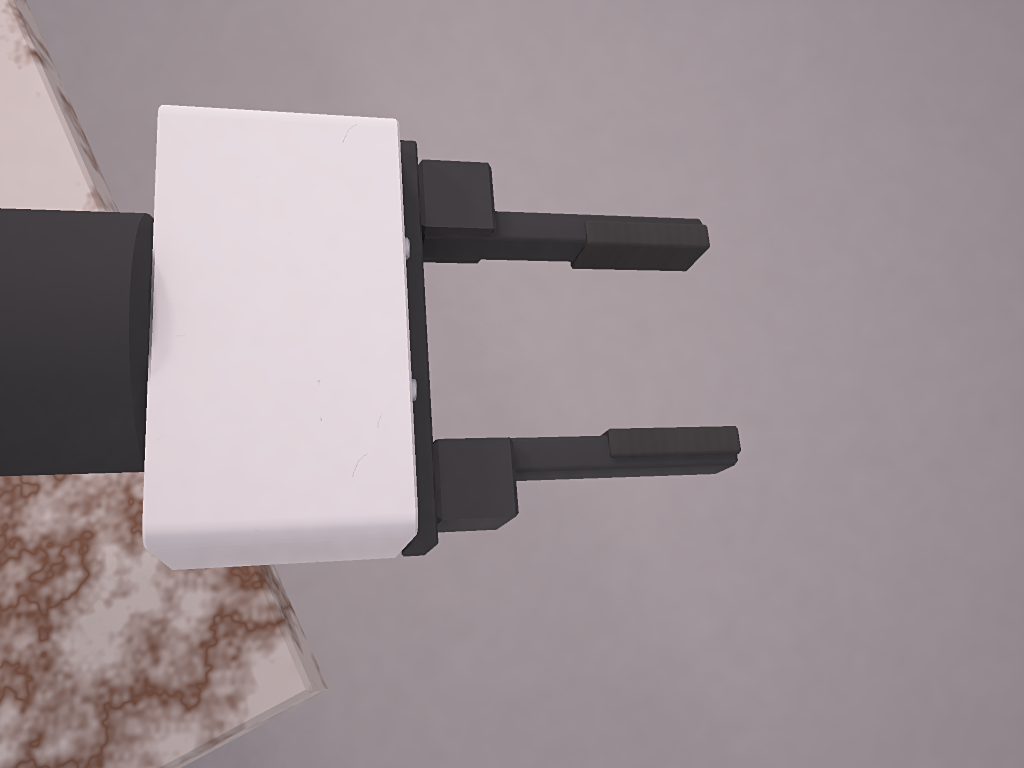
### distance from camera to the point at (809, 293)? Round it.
Somewhere near 1.2 meters.

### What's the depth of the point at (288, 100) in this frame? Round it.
It's roughly 1.3 meters from the lens.

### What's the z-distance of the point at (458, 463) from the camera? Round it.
0.2 meters.

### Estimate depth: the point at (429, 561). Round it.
1.1 meters or so.

